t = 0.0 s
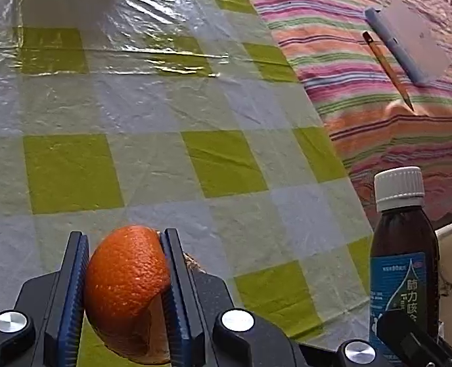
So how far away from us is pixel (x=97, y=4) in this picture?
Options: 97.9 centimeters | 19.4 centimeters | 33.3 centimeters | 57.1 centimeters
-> 33.3 centimeters
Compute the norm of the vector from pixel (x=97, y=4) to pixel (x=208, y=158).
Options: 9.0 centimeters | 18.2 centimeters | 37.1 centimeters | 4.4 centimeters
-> 18.2 centimeters
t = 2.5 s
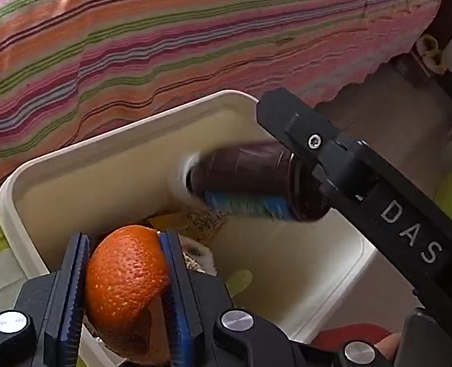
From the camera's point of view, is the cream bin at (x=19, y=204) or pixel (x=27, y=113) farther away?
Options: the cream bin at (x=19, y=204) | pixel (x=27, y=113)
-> pixel (x=27, y=113)
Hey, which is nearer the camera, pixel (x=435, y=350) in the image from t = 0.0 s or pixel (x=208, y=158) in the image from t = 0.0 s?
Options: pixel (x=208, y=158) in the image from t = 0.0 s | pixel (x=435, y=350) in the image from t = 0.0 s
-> pixel (x=435, y=350) in the image from t = 0.0 s
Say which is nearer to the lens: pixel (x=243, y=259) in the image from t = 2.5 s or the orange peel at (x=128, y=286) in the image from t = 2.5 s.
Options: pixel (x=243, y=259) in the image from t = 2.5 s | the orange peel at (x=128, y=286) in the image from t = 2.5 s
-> the orange peel at (x=128, y=286) in the image from t = 2.5 s
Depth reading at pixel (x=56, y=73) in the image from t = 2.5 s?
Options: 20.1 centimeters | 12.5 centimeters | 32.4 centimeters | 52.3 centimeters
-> 32.4 centimeters
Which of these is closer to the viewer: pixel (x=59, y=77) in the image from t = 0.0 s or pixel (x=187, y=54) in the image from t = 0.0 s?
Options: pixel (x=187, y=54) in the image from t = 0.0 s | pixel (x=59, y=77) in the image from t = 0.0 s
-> pixel (x=59, y=77) in the image from t = 0.0 s
